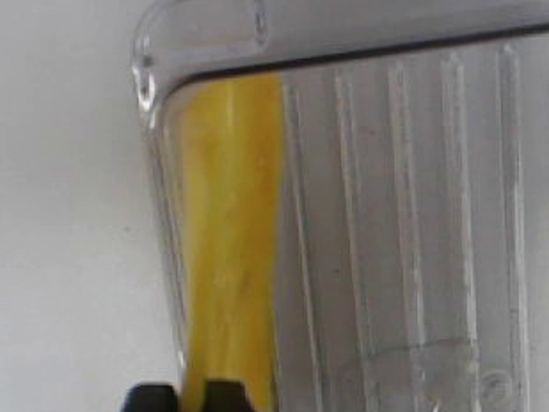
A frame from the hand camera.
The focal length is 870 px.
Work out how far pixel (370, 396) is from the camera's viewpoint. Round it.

~8 in.

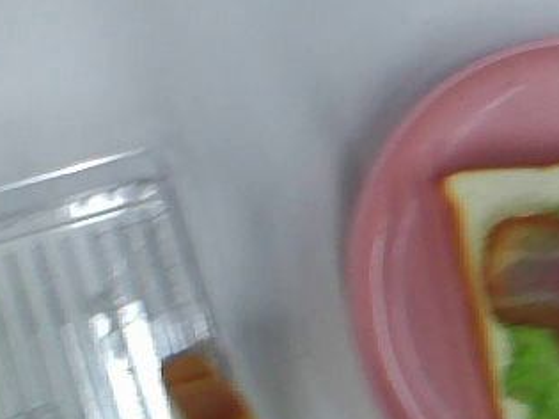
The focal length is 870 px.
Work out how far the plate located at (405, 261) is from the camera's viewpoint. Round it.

~14 in.

